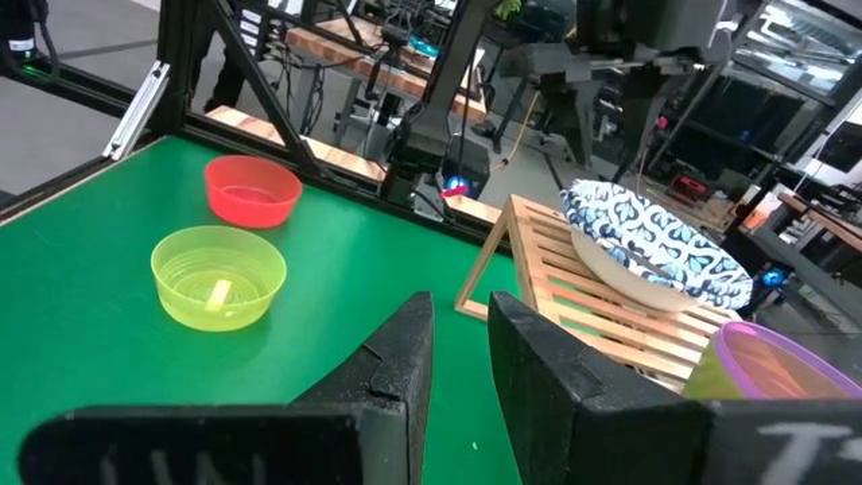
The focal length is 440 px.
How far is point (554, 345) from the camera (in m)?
0.076
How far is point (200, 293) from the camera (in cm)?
44.9
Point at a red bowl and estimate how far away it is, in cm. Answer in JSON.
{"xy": [252, 187], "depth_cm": 63.3}
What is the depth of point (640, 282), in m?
0.334
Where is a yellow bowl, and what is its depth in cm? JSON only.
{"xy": [220, 270], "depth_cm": 47.7}
